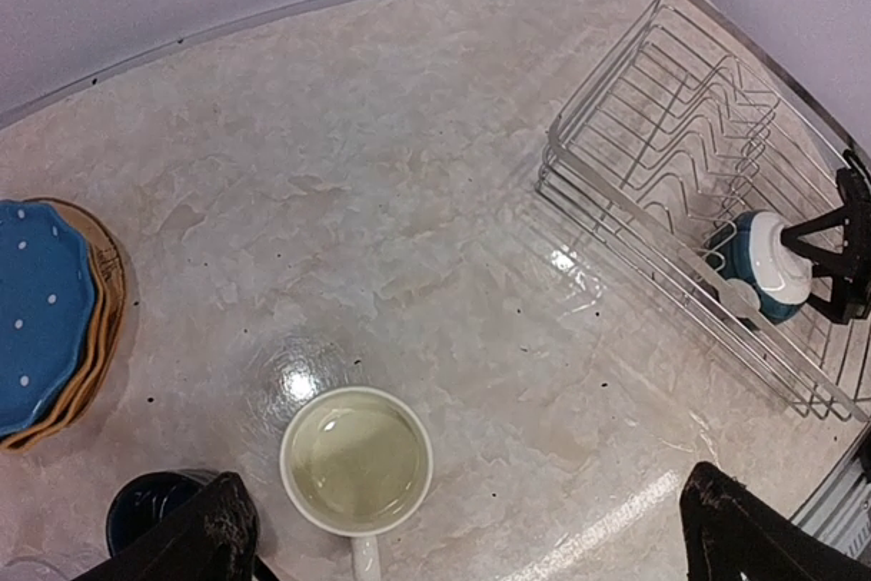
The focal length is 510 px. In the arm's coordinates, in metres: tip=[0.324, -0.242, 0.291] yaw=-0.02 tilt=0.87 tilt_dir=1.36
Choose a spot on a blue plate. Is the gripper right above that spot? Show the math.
Blue plate: pixel (46, 275)
Going straight down, the gripper lands at: (383, 463)
Gap right in the image ~ -0.262 m
Gap up in the image ~ 0.109 m
Image right, in the arm's axes = (cos(yaw), sin(yaw)) = (cos(-0.02), sin(-0.02)) = (1.000, -0.020)
Image up, in the arm's axes = (-sin(yaw), cos(yaw)) = (0.020, 1.000)
Move = gap right * image right + gap up * image up = -0.262 * (1.000, -0.020) + 0.109 * (0.020, 1.000) = (-0.260, 0.114) m
Goal = tip + move = (0.324, -0.242) + (-0.260, 0.114) = (0.064, -0.128) m
Distance to move = sqrt((-0.260)**2 + 0.114**2) = 0.284 m
Lined up (within 0.02 m)? 0.284 >= 0.02, so no
